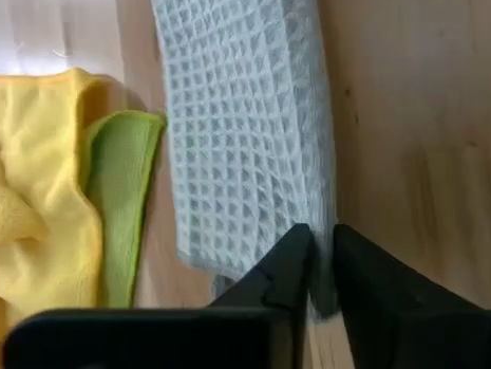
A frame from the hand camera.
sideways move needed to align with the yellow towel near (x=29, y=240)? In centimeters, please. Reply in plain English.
Lining my fingers up with the yellow towel near (x=29, y=240) takes a sideways move of 16.5 cm left.
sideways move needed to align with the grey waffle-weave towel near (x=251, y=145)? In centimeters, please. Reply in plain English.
Lining my fingers up with the grey waffle-weave towel near (x=251, y=145) takes a sideways move of 2.7 cm left.
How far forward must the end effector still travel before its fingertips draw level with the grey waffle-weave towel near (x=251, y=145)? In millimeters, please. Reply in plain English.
Only counting the approach direction, the grey waffle-weave towel near (x=251, y=145) is forward of the fingertip plane by 36 mm.
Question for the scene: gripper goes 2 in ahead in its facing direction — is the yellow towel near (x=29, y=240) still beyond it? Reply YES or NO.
YES.
